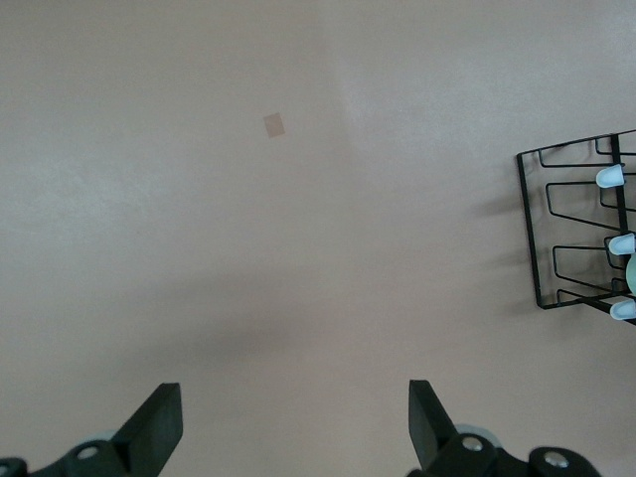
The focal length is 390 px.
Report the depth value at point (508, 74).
approx. 0.517 m
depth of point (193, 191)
approx. 0.554 m
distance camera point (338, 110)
approx. 0.531 m
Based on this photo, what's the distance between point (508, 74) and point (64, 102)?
approx. 0.620 m
